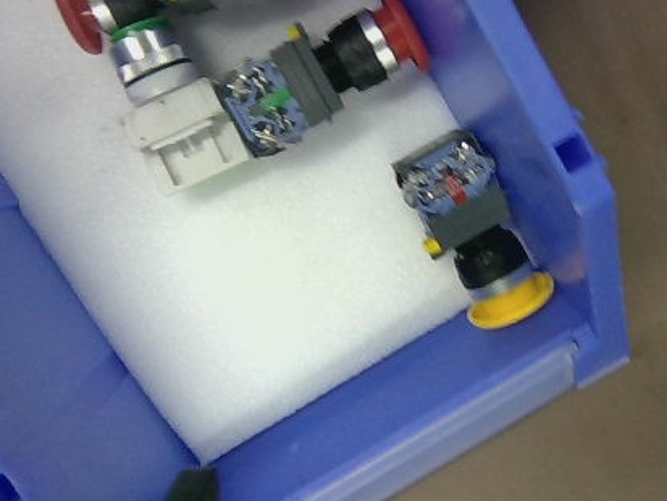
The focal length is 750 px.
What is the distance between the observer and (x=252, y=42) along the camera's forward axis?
326 millimetres

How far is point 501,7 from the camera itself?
205 mm

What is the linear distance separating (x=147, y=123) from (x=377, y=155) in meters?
0.10

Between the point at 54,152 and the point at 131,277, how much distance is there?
63 mm

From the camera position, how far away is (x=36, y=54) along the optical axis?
322 mm

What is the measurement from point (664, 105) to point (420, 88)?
4.68 inches

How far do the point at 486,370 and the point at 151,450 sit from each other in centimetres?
14.5

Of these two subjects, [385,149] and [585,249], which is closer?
[585,249]

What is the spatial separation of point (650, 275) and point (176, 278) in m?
0.22

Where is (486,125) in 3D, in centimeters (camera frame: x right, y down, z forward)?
(5.7, -4.6, 27.1)

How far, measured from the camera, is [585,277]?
25.3cm

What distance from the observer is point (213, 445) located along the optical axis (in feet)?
1.16

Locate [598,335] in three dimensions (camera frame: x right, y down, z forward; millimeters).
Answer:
(104, 33, 288)

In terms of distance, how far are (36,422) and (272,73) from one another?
0.491ft

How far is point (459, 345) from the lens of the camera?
0.33 m

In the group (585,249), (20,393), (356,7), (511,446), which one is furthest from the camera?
(511,446)

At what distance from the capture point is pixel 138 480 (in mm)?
304

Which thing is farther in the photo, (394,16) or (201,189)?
(201,189)

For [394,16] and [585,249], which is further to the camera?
[394,16]

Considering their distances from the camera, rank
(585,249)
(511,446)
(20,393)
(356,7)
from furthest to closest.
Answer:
1. (511,446)
2. (356,7)
3. (20,393)
4. (585,249)

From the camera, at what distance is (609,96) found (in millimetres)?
340

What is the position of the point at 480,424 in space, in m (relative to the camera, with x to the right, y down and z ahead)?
(0.059, 0.069, 0.297)

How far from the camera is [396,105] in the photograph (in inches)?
12.98
